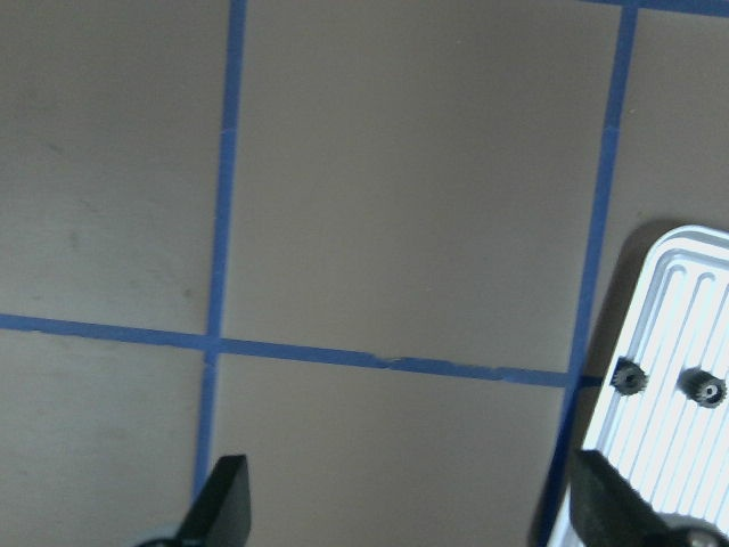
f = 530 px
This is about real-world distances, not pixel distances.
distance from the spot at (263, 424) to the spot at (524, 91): 27 cm
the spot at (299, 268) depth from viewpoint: 34 cm
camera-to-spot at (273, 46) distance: 32 cm
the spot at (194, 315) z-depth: 35 cm
